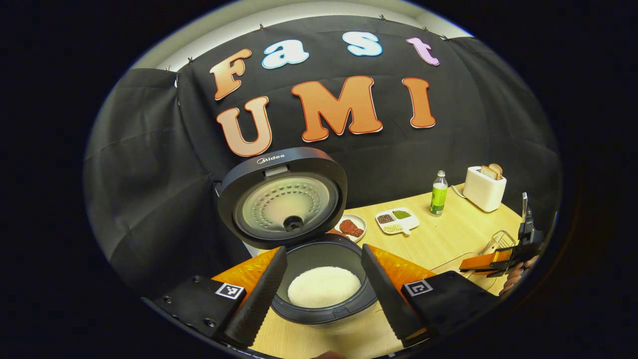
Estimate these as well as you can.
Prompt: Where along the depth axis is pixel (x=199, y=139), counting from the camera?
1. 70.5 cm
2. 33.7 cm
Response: 1.

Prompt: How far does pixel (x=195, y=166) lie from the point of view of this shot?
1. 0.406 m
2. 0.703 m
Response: 2.

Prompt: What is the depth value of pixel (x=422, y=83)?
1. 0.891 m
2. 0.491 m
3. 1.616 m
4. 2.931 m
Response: 2.

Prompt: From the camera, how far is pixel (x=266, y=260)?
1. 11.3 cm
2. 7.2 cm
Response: 1.

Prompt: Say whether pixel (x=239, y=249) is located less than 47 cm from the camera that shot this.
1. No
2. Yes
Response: 1.

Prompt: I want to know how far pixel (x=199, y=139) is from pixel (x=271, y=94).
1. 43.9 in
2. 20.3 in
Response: 2.

